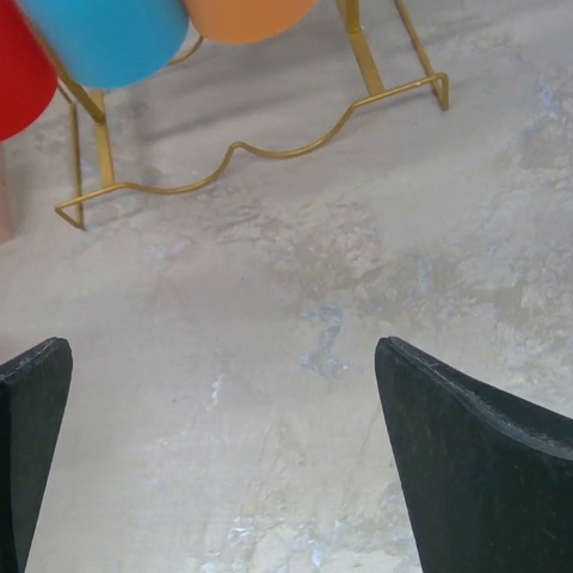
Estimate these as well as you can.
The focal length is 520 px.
> To shift a digital zoom from framing the blue cup at <115, 38> to framing the orange cup at <251, 26>, which horizontal direction must the view pan in the image, right or left? Answer in JSON.
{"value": "right"}
> From the camera's perspective, should a hand pushing the blue cup at <115, 38> sideways toward the gripper start on its left or right side? Answer in JSON.
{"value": "left"}
